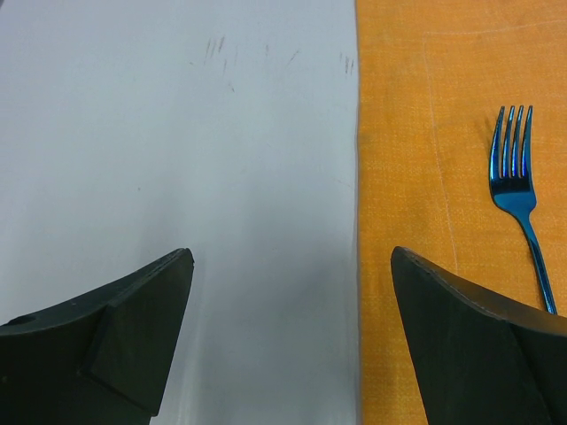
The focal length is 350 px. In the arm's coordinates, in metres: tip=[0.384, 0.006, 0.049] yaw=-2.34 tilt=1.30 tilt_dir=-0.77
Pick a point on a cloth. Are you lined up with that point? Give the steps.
Cloth: pixel (444, 62)
Spot straight below the gripper: (290, 277)
Error right in the picture ≈ 0.102 m
Error up in the picture ≈ 0.143 m
Picture right, in the arm's axes = (cos(yaw), sin(yaw)) = (cos(-2.34), sin(-2.34)) = (-0.696, -0.718)
Picture up, in the arm's axes = (-sin(yaw), cos(yaw)) = (0.718, -0.696)
Move = error right × picture right + error up × picture up = 0.102 × (-0.696, -0.718) + 0.143 × (0.718, -0.696) = (0.032, -0.173) m
New position = tip + move = (0.384, 0.006) + (0.032, -0.173) = (0.416, -0.167) m
Distance to move = √(0.032² + (-0.173)²) = 0.176 m
Lined up (within 0.02 m)? 0.176 ≥ 0.02, so no
